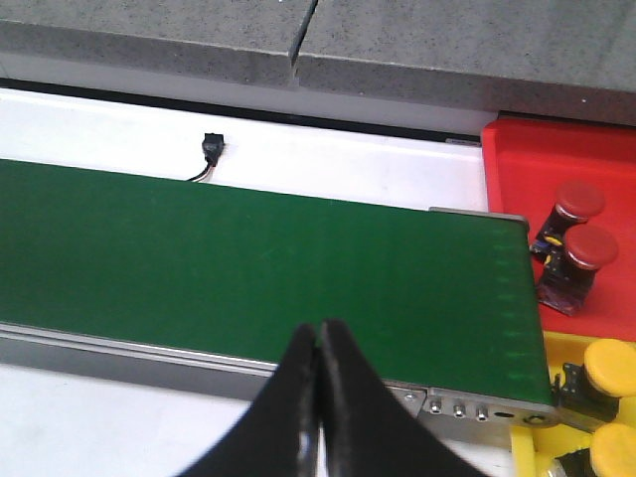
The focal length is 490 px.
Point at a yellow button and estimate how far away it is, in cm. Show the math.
Position in the image: (610, 358)
Edge pixels: (610, 339), (610, 395)
Span in pixels = 395 - 339 = 56 px
Physical span ≈ 3.6 cm
Depth = focal length × physical span / span in pixels = 490 × 3.6 / 56 = 31.5 cm
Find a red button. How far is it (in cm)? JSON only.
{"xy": [579, 198], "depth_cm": 39.5}
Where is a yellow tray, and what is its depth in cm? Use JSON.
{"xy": [535, 446], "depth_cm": 34.7}
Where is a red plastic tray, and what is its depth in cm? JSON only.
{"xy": [531, 156], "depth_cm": 53.4}
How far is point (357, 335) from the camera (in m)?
0.33
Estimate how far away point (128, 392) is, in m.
0.37
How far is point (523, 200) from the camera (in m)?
0.50
